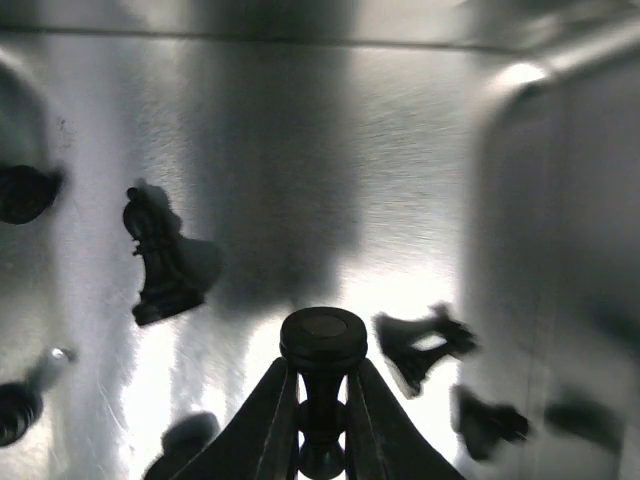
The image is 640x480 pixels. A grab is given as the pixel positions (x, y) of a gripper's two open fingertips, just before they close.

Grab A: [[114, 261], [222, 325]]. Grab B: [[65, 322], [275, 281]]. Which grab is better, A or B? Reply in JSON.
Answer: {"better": "B", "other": "slips"}

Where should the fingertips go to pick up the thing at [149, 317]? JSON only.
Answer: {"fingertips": [[58, 315], [258, 235]]}

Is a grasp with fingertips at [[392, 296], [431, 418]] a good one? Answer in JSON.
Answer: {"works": true}

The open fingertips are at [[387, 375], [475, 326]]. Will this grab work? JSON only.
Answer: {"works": false, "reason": "slips"}

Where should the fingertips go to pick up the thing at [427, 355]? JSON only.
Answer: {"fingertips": [[416, 306], [446, 392]]}

